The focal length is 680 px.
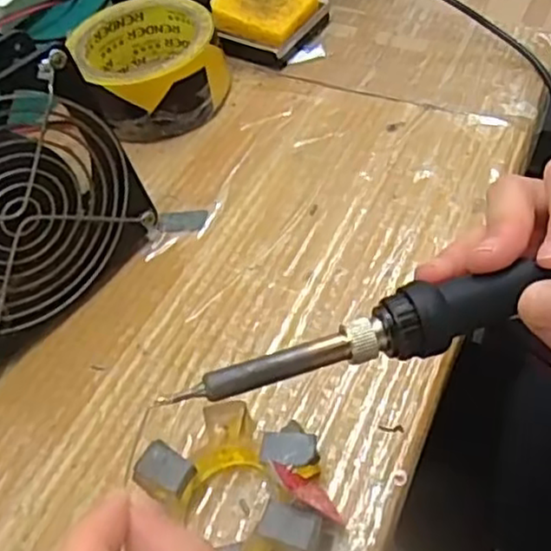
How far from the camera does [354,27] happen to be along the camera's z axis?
18.89 inches

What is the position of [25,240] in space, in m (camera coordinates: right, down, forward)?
(-0.115, -0.019, 0.331)

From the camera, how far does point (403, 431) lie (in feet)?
0.988

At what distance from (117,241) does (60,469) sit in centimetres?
11.3

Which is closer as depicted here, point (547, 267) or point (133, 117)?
point (547, 267)

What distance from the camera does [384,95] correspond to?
0.430 metres

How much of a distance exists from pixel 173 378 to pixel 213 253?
0.073 m

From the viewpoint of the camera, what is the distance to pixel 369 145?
406 mm

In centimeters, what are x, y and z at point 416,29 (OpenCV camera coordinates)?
(10.2, -18.0, 46.5)

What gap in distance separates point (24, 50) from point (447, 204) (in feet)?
0.762

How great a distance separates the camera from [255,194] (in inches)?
15.59

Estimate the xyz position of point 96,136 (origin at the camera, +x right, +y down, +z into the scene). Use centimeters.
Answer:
(-8.6, -7.0, 33.5)

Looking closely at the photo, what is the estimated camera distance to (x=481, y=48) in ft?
1.456

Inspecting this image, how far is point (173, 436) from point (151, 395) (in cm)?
2.4

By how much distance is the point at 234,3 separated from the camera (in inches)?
18.11

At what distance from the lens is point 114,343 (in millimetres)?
354

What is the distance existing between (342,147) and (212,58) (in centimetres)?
10.1

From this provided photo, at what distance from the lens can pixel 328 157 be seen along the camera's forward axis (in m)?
0.405

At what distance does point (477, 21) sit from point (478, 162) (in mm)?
124
